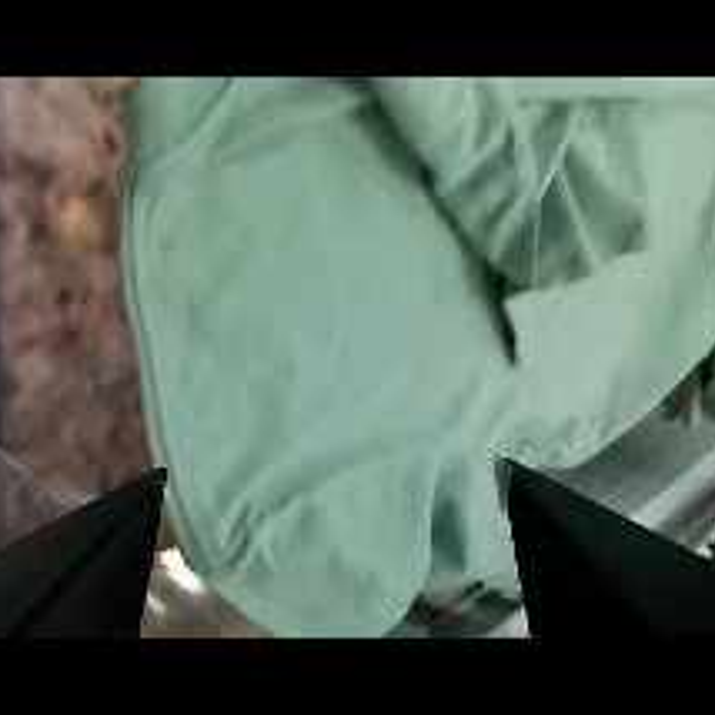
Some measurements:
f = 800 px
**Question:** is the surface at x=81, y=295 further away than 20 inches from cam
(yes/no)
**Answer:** no

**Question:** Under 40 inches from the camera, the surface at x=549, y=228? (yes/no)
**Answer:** yes

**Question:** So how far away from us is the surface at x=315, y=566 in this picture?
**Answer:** The depth is 14.3 inches.

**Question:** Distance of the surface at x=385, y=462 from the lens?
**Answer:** Its depth is about 15.0 inches.

